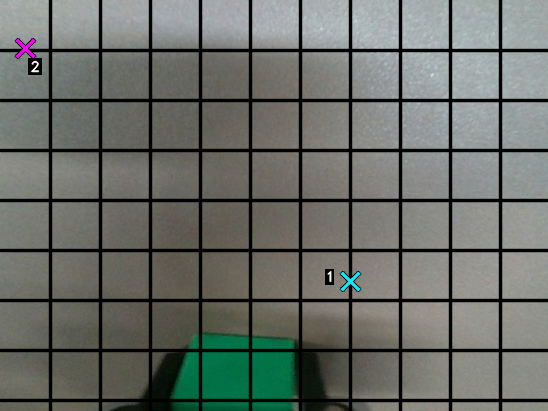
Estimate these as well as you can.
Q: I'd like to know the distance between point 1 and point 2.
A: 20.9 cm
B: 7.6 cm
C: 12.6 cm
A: C
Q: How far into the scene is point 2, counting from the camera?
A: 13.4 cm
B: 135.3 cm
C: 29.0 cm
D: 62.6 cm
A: A
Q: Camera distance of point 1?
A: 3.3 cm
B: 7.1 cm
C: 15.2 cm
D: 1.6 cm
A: C
